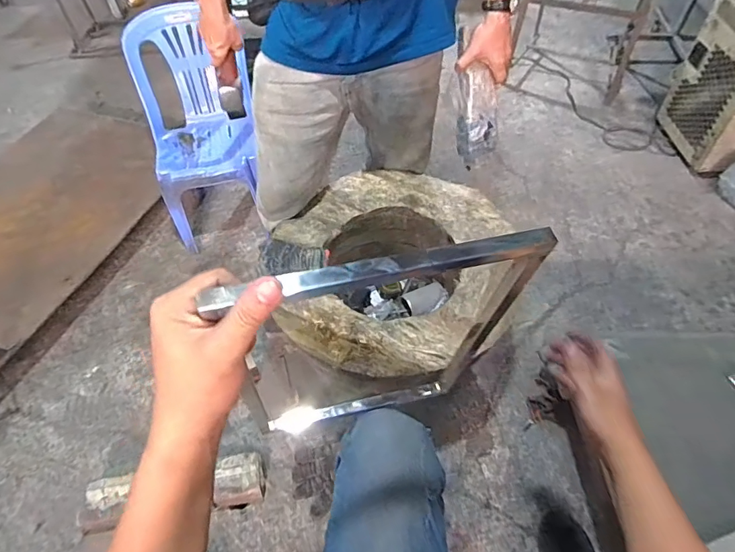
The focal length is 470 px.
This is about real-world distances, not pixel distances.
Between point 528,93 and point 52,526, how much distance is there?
2219 mm

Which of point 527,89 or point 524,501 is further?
point 527,89

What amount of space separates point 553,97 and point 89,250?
6.226ft

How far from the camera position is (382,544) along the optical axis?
19.80 inches

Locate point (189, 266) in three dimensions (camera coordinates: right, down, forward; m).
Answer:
(-0.581, -0.030, 1.489)

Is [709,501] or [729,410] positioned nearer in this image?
[709,501]

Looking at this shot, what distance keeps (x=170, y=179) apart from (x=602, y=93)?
5.976 ft

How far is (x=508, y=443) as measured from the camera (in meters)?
1.130

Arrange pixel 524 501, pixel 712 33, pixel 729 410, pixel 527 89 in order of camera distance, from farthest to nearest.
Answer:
pixel 527 89
pixel 712 33
pixel 524 501
pixel 729 410

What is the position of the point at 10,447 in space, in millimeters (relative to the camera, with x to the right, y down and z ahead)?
(-905, 433, 1133)

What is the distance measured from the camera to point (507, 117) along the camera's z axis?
1945 mm

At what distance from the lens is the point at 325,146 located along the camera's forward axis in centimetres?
100.7

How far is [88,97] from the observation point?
2139 mm

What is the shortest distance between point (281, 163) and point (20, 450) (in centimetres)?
97.6

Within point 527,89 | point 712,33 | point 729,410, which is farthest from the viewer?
point 527,89

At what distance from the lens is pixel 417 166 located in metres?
1.148

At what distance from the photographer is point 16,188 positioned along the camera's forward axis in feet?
5.035

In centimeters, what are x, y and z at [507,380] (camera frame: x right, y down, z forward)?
(35.8, 26.8, 122.2)

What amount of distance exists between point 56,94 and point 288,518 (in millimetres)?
2305

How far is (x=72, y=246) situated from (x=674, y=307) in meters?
1.770

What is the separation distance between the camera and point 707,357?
39.56 inches

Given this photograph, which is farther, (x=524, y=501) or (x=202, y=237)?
(x=202, y=237)

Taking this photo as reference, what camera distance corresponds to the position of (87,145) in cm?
156.2
